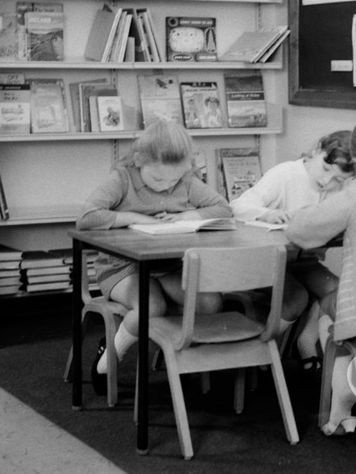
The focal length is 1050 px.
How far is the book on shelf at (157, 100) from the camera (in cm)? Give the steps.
Edge pixels: (145, 75), (145, 127)
True size ≈ 29.1 cm
Size in the image = 127 - 75 = 52 px
Depth = focal length · true size / size in the image = 1050 · 29.1 / 52 = 587.6 cm
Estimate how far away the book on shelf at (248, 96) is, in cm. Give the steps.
Edge pixels: (245, 71), (245, 127)
True size ≈ 32.7 cm
Size in the image = 127 - 71 = 56 px
Depth = focal length · true size / size in the image = 1050 · 32.7 / 56 = 613.1 cm
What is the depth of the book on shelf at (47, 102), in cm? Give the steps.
Edge pixels: (49, 78), (49, 133)
True size ≈ 28.9 cm
Size in the image = 133 - 78 = 55 px
Depth = focal length · true size / size in the image = 1050 · 28.9 / 55 = 551.7 cm
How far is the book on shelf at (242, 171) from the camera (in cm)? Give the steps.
Edge pixels: (231, 147), (231, 201)
True size ≈ 31.4 cm
Size in the image = 201 - 147 = 54 px
Depth = focal length · true size / size in the image = 1050 · 31.4 / 54 = 610.6 cm
